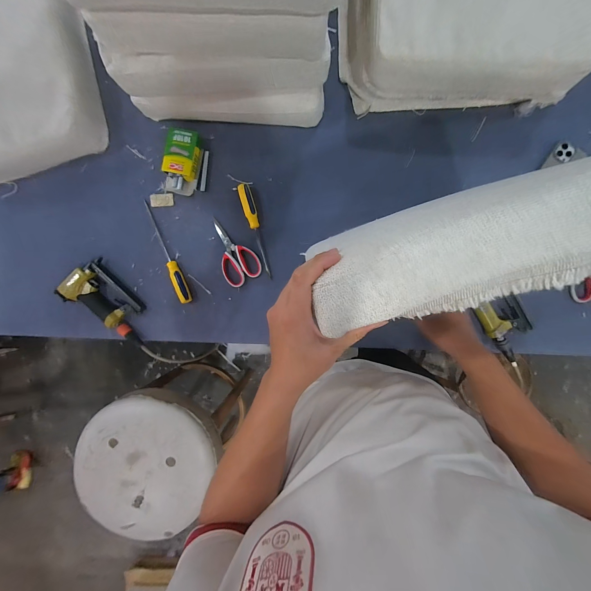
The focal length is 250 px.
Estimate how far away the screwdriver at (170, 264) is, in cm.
66.9
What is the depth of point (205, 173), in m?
0.662
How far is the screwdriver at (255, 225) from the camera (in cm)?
65.4
